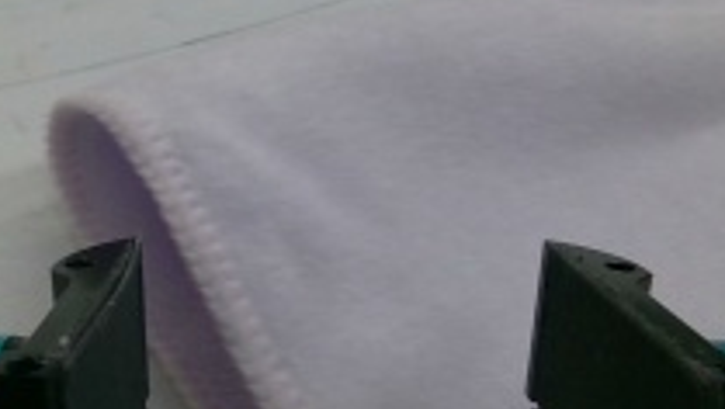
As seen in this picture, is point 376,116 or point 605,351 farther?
point 376,116

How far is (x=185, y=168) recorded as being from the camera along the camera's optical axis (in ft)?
0.374

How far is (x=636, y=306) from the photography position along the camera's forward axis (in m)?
0.086

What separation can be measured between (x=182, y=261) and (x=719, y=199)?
0.467 feet

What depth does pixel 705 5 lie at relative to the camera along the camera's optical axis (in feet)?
0.787

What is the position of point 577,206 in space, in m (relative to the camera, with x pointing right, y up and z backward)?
(0.047, -0.001, -0.176)

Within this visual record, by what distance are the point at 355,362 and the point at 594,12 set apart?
0.138 m

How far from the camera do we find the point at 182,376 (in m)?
0.103

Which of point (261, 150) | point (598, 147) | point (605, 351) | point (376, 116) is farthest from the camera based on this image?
point (598, 147)

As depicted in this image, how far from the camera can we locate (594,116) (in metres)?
0.193

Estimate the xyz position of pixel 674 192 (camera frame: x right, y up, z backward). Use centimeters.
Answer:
(7.4, 0.2, -19.1)

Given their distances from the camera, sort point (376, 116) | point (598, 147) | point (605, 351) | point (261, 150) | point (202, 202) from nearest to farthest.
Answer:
1. point (605, 351)
2. point (202, 202)
3. point (261, 150)
4. point (376, 116)
5. point (598, 147)

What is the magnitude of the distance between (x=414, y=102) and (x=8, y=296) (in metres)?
0.094

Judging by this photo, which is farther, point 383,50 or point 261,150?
point 383,50

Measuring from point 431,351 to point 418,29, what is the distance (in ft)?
0.281

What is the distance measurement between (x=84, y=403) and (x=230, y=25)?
130 mm

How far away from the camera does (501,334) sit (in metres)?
0.136

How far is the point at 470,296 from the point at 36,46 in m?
0.106

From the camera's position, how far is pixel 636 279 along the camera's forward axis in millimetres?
94

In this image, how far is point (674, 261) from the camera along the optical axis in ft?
0.579

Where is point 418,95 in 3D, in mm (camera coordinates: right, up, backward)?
(12, 24, -172)

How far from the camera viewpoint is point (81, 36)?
0.166 meters
